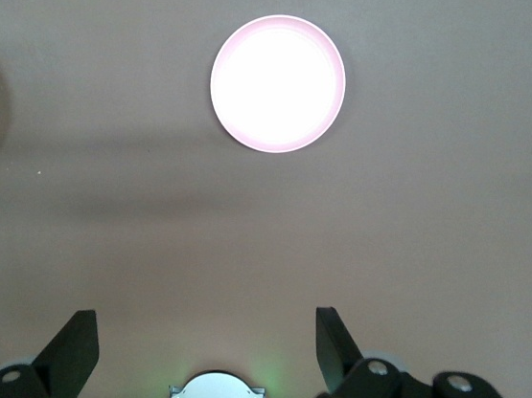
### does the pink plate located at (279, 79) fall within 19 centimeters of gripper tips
No.

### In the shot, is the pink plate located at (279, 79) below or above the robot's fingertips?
Above.

